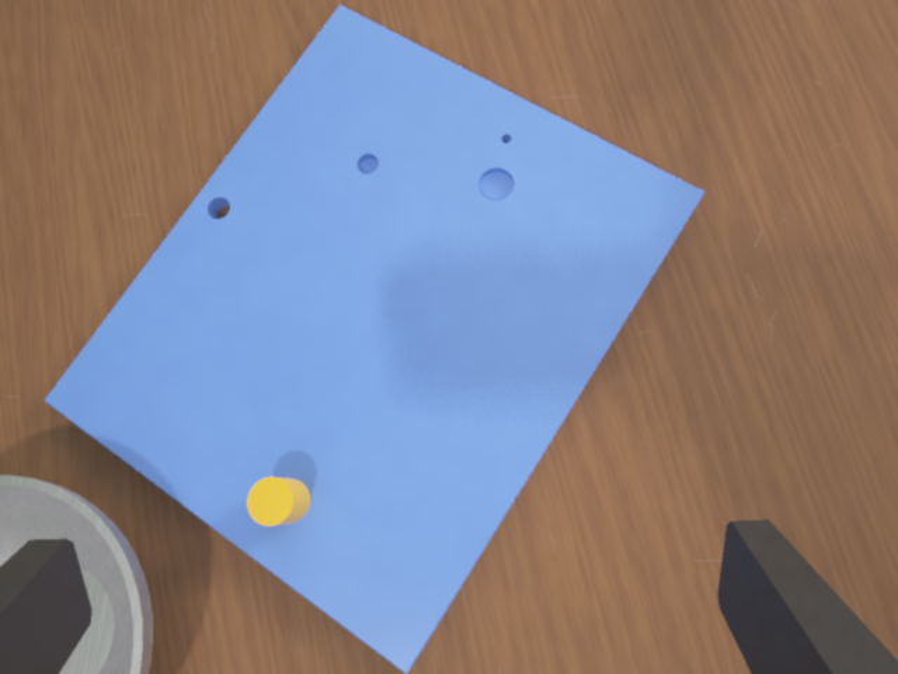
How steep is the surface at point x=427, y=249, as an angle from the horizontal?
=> Around 0 degrees
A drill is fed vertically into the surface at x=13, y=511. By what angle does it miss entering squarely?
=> Around 50 degrees
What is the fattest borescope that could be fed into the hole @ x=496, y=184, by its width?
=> Around 1.5 cm
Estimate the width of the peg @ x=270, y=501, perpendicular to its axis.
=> Around 1.7 cm
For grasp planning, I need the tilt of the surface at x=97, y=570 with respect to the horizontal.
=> Around 34 degrees
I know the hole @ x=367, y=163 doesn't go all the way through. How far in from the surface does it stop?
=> Around 0.4 cm
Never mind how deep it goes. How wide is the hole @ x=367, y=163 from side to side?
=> Around 0.9 cm
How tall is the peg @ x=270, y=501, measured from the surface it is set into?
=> Around 2.0 cm
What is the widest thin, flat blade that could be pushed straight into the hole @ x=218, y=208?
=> Around 1.0 cm
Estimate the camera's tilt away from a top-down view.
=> Around 15 degrees
